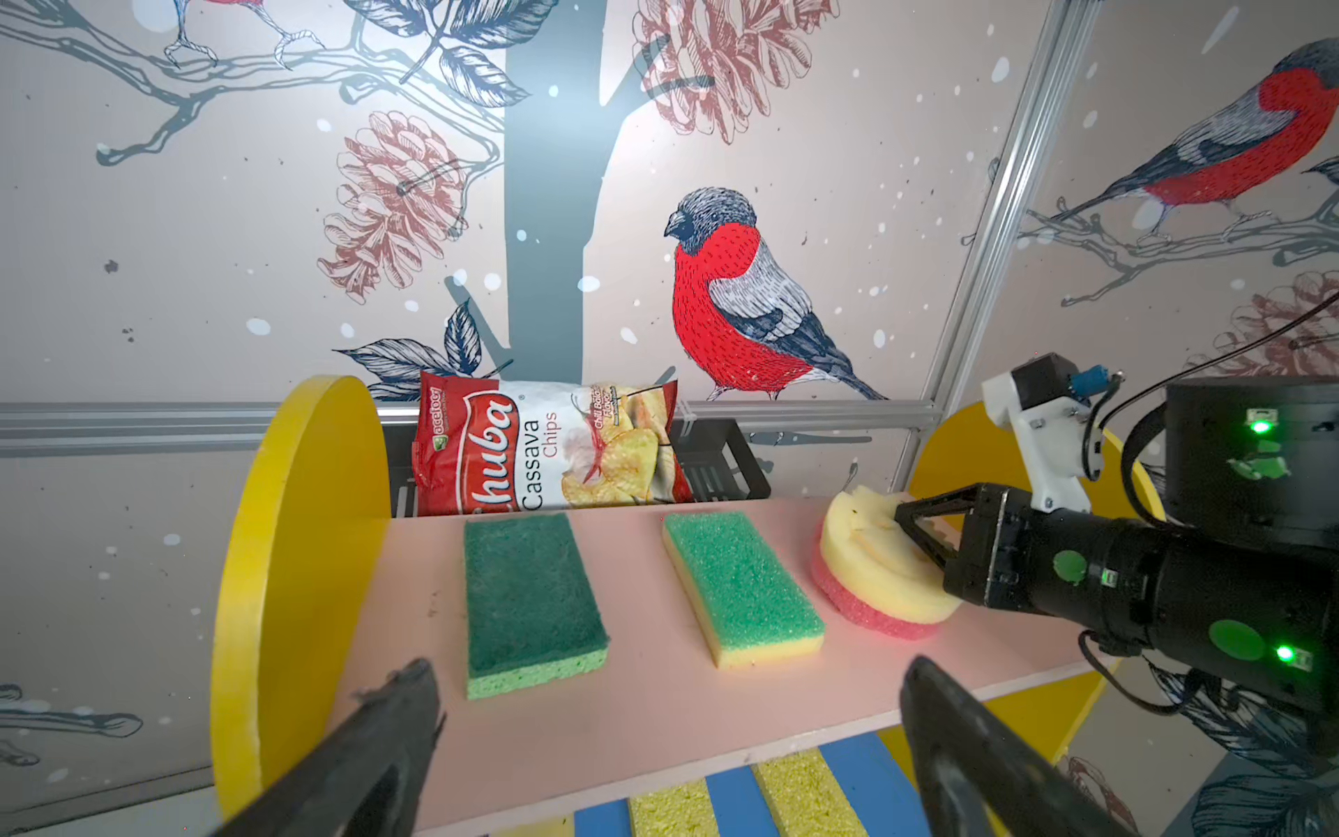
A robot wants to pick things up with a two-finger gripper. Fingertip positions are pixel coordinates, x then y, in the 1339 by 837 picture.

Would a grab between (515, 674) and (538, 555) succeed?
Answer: No

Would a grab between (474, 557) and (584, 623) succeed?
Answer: No

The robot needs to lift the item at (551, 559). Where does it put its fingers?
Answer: [[446, 609], [598, 583]]

